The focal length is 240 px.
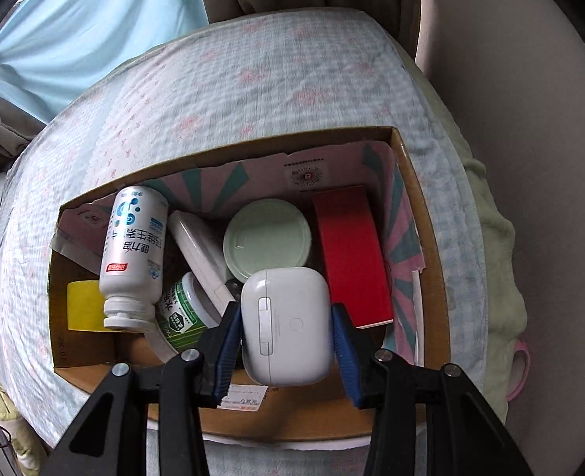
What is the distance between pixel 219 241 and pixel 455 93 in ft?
1.936

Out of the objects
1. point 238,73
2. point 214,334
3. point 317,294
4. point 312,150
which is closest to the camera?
point 214,334

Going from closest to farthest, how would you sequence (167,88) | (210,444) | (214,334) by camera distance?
(214,334), (210,444), (167,88)

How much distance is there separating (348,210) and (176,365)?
0.150 m

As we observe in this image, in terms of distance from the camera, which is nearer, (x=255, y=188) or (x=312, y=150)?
(x=312, y=150)

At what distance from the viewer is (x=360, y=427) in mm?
89

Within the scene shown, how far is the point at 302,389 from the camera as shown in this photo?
13.8cm

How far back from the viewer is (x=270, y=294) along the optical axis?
0.108 meters

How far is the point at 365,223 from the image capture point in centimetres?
17.1

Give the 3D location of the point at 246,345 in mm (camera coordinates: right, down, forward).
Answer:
(-21, 49, 100)

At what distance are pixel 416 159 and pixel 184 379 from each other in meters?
0.266

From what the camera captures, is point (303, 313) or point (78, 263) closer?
point (303, 313)

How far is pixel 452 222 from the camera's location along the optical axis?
0.196m

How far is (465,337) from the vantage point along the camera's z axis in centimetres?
16.3

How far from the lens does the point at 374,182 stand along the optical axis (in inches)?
6.82

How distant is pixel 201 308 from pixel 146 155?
25.9cm

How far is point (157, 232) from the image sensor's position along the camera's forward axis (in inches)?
6.24

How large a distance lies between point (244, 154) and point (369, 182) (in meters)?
0.096

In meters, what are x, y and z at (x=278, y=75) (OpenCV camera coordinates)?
(-0.018, -0.234, 0.290)

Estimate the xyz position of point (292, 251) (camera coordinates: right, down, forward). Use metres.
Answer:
(0.000, 0.010, 0.171)

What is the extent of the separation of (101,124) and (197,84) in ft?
0.813

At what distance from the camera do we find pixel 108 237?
5.37 inches

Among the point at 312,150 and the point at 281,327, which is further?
the point at 312,150
